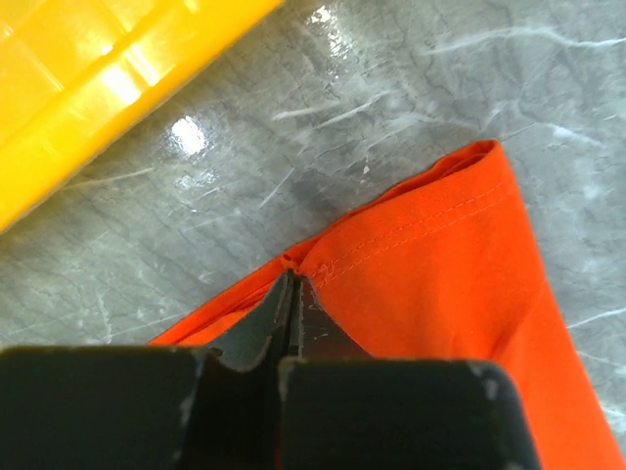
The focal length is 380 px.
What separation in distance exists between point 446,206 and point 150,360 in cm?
13.8

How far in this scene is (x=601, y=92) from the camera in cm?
14.0

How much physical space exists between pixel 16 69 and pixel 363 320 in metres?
0.157

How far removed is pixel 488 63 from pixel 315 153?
0.068 meters

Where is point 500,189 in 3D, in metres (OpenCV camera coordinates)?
(0.074, -0.019, 0.150)

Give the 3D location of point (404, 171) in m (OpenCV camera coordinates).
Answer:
(0.036, -0.025, 0.148)

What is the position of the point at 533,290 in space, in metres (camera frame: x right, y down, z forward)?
(0.097, 0.023, 0.166)

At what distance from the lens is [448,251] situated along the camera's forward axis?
15.8 cm

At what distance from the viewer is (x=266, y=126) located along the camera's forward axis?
0.452 feet

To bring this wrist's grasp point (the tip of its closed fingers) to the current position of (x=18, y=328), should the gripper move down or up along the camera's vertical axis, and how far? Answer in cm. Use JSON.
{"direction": "down", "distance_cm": 2.2}

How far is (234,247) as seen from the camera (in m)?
0.156

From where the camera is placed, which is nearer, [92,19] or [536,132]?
[92,19]

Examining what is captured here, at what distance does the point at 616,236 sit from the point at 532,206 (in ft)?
0.147

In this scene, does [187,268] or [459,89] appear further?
[187,268]

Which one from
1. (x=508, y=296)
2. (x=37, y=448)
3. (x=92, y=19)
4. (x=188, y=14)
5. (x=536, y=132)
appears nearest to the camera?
(x=37, y=448)

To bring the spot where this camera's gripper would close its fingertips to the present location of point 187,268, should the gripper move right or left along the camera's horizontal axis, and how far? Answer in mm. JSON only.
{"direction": "left", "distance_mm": 46}

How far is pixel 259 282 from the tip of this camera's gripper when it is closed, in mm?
20

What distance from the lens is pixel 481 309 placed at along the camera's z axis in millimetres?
170

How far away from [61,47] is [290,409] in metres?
0.143

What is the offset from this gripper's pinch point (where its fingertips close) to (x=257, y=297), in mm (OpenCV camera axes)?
(-17, 8, 14)

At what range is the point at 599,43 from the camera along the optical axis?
0.437 feet

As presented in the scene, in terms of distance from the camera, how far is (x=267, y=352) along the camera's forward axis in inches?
2.98

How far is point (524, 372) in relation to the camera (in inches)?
7.17

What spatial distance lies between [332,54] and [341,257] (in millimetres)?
75

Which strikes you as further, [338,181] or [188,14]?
[338,181]

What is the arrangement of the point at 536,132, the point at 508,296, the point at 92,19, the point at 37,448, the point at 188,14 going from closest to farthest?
the point at 37,448, the point at 188,14, the point at 92,19, the point at 536,132, the point at 508,296

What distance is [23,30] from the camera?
4.74 inches
